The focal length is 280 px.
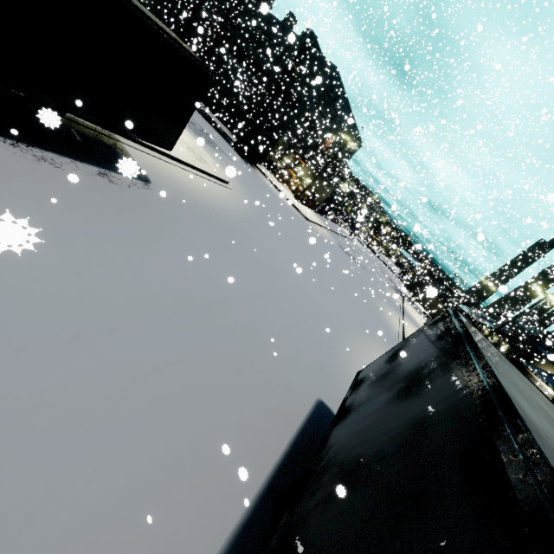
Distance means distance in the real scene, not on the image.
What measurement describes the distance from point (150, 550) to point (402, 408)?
3.43m

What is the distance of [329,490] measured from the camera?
3.15m

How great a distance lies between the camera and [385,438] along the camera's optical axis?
127 inches

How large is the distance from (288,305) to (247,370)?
4725mm

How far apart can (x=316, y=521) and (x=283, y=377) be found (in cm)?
457

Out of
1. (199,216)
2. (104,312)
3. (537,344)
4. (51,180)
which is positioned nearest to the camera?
(104,312)

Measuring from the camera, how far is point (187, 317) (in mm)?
6426

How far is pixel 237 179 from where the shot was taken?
854 inches

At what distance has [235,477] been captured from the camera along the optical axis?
14.8ft

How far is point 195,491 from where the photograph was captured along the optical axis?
12.9ft

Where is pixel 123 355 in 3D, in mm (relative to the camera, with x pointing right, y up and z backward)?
(-2583, -1317, -4656)

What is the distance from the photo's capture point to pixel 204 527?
12.2ft

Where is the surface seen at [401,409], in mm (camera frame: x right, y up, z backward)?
(1603, -1715, -3574)

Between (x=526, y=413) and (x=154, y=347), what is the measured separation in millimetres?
5294

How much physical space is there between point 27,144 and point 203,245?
506 cm

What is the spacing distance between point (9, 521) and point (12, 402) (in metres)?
1.20

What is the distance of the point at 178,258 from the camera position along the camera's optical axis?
793 cm

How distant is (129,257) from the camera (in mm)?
6496

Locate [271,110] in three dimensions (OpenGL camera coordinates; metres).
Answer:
(-0.79, 23.29, -38.72)

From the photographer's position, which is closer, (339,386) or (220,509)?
(220,509)

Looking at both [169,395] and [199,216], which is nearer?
[169,395]

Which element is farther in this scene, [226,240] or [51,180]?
[226,240]

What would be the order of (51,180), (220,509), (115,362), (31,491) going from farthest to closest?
(51,180), (115,362), (220,509), (31,491)
